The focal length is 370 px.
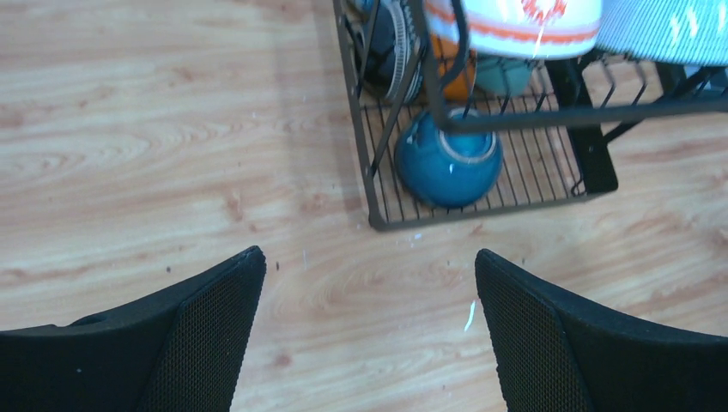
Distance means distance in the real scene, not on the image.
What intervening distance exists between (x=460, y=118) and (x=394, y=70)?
0.702ft

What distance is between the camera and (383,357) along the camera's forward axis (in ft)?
1.280

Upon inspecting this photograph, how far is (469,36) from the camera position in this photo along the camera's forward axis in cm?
18.9

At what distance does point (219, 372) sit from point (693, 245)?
612 millimetres

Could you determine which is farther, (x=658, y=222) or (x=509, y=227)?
(x=658, y=222)

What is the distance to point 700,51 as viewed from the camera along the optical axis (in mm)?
212

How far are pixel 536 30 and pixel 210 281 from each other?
0.669 feet

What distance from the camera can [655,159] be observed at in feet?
1.711

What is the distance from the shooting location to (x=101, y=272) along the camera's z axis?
370mm

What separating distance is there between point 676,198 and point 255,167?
56.5 centimetres

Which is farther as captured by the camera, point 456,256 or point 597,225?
point 597,225

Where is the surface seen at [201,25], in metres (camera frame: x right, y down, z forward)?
(-0.215, -0.235, 0.467)

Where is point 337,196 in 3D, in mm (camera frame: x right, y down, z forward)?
(-38, -15, 432)

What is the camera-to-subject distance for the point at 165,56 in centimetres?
44.7

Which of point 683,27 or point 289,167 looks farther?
point 289,167

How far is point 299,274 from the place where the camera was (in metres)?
0.400

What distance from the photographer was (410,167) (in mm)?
396

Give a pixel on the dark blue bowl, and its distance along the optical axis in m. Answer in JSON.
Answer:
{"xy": [448, 163], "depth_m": 0.373}
